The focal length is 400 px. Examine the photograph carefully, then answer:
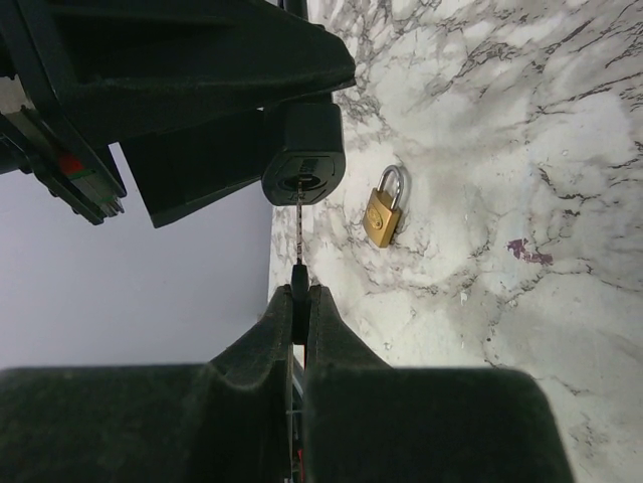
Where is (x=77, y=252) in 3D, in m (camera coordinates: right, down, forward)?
(-0.394, 0.012, 0.623)

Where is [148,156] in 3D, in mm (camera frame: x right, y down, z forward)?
(-74, -37, 163)

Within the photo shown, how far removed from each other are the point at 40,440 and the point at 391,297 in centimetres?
27.7

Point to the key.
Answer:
(298, 229)

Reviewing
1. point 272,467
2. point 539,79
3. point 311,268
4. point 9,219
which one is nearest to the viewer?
point 272,467

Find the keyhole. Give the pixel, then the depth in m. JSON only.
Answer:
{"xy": [299, 184], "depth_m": 0.143}

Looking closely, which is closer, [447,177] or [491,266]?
[491,266]

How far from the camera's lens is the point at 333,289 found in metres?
0.405

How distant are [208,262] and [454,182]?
552 millimetres

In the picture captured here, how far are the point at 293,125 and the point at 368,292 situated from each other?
231 mm

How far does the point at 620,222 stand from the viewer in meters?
0.143

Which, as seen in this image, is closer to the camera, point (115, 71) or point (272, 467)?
point (272, 467)

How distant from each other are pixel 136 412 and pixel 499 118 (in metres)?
0.211

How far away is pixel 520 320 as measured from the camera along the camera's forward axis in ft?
0.603

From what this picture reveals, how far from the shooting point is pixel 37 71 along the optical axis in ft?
0.270

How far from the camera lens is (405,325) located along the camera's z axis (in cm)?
27.8

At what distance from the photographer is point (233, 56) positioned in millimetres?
109

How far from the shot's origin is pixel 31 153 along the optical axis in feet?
0.333

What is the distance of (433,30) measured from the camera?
25.1 cm
